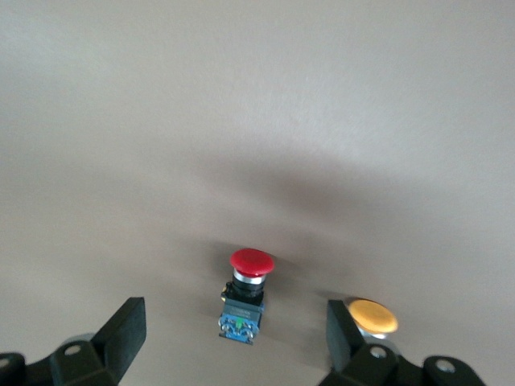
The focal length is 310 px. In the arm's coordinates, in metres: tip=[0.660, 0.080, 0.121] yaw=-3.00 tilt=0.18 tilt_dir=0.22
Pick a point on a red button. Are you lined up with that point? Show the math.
Red button: pixel (253, 263)
Going straight down, the gripper lands at: (270, 241)
Gap right in the picture ≈ -0.012 m
Gap up in the picture ≈ -0.013 m
Picture right, in the arm's axes = (cos(yaw), sin(yaw)) = (cos(-3.00), sin(-3.00)) = (-0.990, -0.141)
Picture up, in the arm's axes = (-sin(yaw), cos(yaw)) = (0.141, -0.990)
Move = gap right × picture right + gap up × picture up = -0.012 × (-0.990, -0.141) + (-0.013) × (0.141, -0.990) = (0.010, 0.015) m
Goal = tip + move = (0.660, 0.080) + (0.010, 0.015) = (0.670, 0.095) m
Length of the move = √(0.010² + 0.015²) = 0.018 m
Lined up (within 0.02 m)? 0.018 < 0.02, so yes
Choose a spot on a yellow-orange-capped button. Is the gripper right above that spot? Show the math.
Yellow-orange-capped button: pixel (372, 317)
Going straight down, the gripper lands at: (270, 241)
Gap right in the picture ≈ 0.088 m
Gap up in the picture ≈ -0.055 m
Picture right, in the arm's axes = (cos(yaw), sin(yaw)) = (cos(-3.00), sin(-3.00)) = (-0.990, -0.141)
Picture up, in the arm's axes = (-sin(yaw), cos(yaw)) = (0.141, -0.990)
Move = gap right × picture right + gap up × picture up = 0.088 × (-0.990, -0.141) + (-0.055) × (0.141, -0.990) = (-0.095, 0.042) m
Goal = tip + move = (0.660, 0.080) + (-0.095, 0.042) = (0.565, 0.122) m
Length of the move = √((-0.095)² + 0.042²) = 0.104 m
Lined up (within 0.02 m)? 0.104 ≥ 0.02, so no
